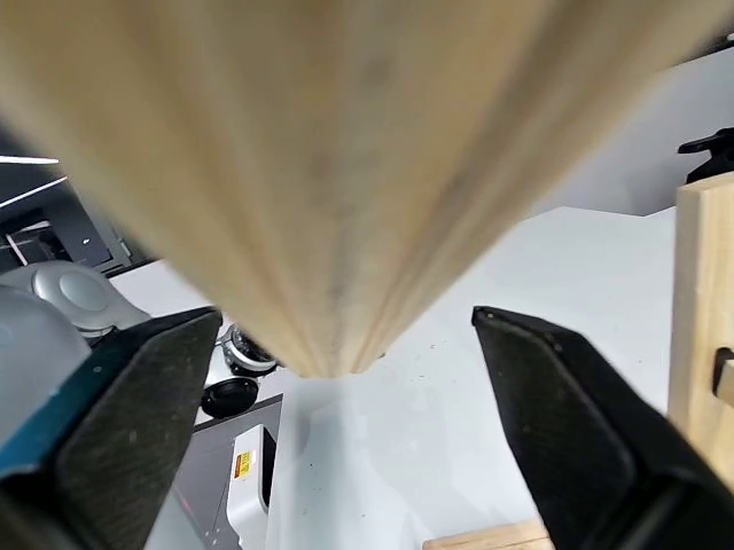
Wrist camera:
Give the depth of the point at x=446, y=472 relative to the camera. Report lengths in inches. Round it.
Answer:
Around 14 in
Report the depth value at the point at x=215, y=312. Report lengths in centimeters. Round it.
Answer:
Around 10 cm
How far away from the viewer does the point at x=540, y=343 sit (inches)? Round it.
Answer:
Around 3 in
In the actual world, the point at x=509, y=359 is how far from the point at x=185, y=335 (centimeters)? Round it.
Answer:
Around 8 cm
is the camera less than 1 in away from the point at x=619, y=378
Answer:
No
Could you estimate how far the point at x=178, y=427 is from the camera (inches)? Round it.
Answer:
Around 3 in
